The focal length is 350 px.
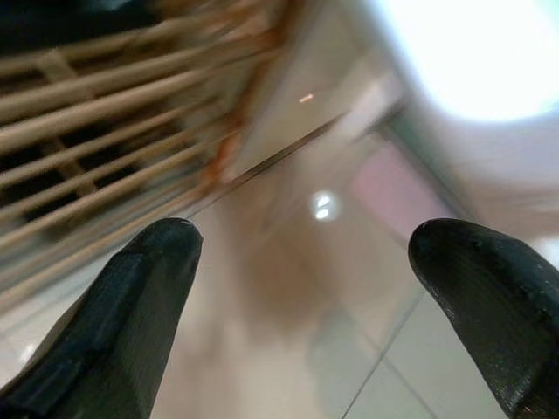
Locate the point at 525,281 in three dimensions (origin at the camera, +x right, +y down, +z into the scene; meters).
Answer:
(0.045, 0.014, 0.063)

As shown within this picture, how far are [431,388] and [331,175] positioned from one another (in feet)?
1.87

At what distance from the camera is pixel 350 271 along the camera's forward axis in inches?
33.42

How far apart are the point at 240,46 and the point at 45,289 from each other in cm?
50.9

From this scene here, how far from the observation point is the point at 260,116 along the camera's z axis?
2.040 feet

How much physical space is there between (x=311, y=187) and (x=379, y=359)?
0.44m

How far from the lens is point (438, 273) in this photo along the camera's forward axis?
3.53 inches

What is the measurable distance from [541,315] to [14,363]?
2.273ft

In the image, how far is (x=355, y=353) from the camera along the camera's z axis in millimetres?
782

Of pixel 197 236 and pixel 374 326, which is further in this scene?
pixel 374 326

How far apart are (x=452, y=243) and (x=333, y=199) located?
841 millimetres

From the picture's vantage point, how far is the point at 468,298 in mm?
78

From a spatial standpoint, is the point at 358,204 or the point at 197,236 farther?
the point at 358,204

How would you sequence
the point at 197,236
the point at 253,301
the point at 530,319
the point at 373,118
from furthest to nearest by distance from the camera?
1. the point at 373,118
2. the point at 253,301
3. the point at 197,236
4. the point at 530,319

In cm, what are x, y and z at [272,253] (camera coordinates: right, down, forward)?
(-1.5, 10.9, 80.3)

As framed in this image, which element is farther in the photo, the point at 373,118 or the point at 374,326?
the point at 373,118

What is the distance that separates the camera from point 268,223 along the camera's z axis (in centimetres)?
82.4

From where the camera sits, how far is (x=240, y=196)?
0.82 m

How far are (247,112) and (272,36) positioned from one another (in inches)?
5.77

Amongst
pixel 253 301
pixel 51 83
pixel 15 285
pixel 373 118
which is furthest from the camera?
pixel 373 118

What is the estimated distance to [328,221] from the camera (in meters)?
0.88

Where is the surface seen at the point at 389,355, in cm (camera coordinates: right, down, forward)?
(25.6, 34.6, 80.4)

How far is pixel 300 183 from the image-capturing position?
89.6cm
